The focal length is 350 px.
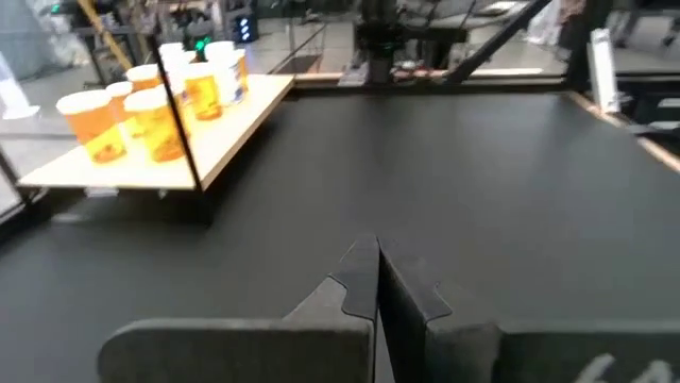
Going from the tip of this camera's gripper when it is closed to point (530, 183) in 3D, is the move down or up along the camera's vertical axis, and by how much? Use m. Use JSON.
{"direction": "up", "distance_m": 0.032}

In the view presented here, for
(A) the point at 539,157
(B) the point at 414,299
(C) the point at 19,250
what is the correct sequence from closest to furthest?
1. (B) the point at 414,299
2. (C) the point at 19,250
3. (A) the point at 539,157

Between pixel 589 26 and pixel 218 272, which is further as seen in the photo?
pixel 589 26

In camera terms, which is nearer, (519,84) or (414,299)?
(414,299)

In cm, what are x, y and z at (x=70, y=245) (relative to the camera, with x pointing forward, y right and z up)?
(33.0, -26.4, -4.9)

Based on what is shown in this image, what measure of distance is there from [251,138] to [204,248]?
248mm

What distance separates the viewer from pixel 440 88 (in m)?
0.656

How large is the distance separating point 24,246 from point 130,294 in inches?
5.99

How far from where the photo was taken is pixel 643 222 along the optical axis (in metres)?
0.315

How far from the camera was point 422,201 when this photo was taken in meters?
0.362

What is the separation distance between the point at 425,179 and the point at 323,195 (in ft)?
0.393

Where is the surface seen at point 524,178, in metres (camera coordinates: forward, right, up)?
(0.390, 0.207, 0.019)

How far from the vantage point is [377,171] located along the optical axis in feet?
1.376

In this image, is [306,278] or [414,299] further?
[306,278]

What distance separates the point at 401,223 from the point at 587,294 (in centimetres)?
15.5

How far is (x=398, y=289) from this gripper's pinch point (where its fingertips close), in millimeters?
34

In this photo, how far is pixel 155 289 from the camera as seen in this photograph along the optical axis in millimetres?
277

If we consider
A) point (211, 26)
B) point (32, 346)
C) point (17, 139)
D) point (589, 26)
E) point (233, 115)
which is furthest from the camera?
point (211, 26)

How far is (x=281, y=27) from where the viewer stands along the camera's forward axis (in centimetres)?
477.6

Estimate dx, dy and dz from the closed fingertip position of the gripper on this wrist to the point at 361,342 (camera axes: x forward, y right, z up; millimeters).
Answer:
(-76, -8, 5)

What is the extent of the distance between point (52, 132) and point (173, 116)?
3.616m

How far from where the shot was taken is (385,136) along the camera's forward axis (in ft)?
1.651

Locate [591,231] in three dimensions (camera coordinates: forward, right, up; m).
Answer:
(0.309, 0.225, -0.033)

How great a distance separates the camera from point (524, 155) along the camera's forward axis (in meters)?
0.434

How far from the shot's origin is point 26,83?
3.913 meters

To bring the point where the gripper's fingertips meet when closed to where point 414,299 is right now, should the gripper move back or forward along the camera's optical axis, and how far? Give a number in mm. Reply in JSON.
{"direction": "back", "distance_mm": 43}

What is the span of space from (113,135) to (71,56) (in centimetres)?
496.4
